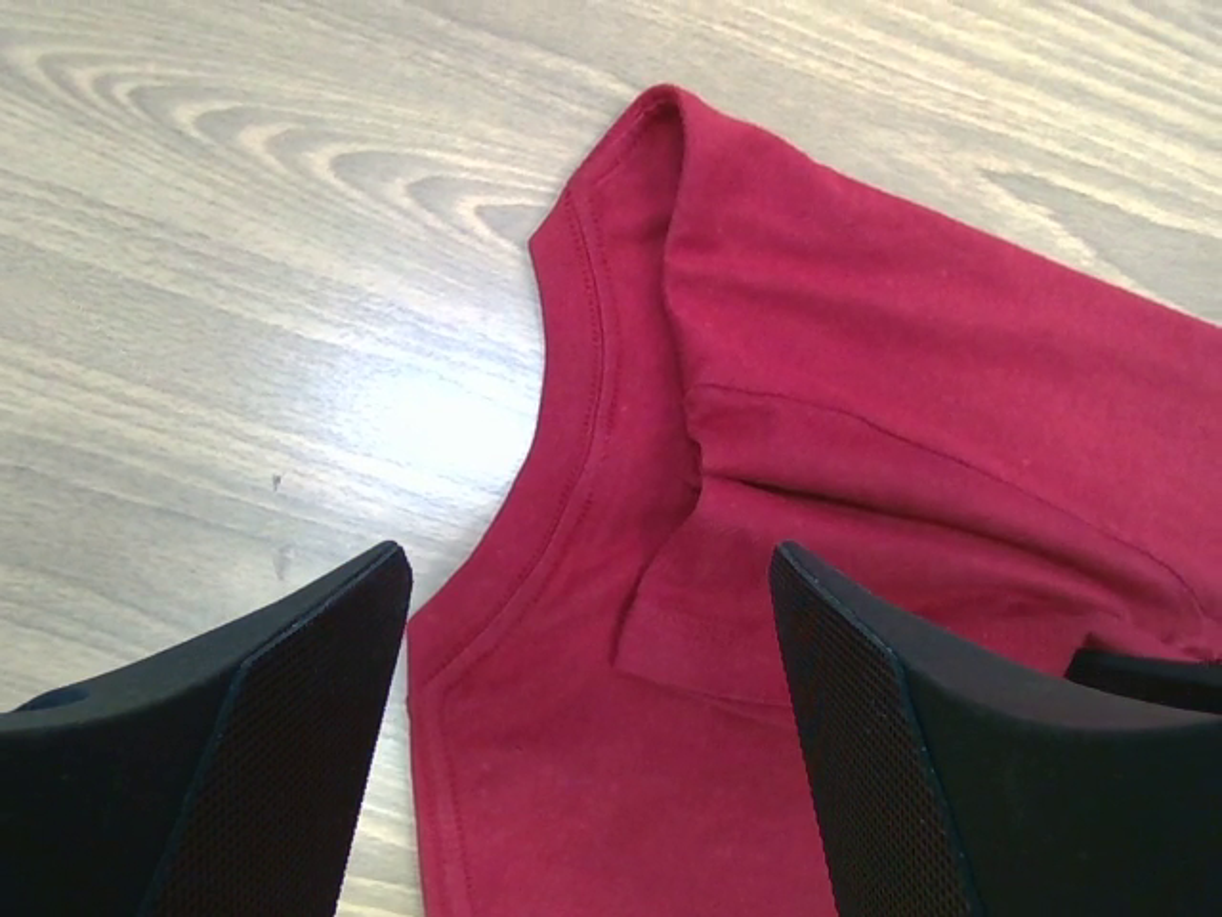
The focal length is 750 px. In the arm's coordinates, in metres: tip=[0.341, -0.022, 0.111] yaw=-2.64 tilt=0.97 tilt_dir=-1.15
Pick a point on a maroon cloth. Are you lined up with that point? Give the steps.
Maroon cloth: pixel (791, 354)
Where the gripper would land, going straight down: (563, 541)
Gap right in the image ≈ 0.077 m
Gap up in the image ≈ 0.064 m
Image right, in the arm's axes = (cos(yaw), sin(yaw)) = (cos(-2.64), sin(-2.64)) = (-0.877, -0.481)
Image up, in the arm's axes = (-sin(yaw), cos(yaw)) = (0.481, -0.877)
Move = gap right × image right + gap up × image up = 0.077 × (-0.877, -0.481) + 0.064 × (0.481, -0.877) = (-0.037, -0.093) m
New position = tip + move = (0.341, -0.022) + (-0.037, -0.093) = (0.304, -0.115) m
Length of the move = √((-0.037)² + (-0.093)²) = 0.100 m
Lined up (within 0.02 m)? 0.100 ≥ 0.02, so no
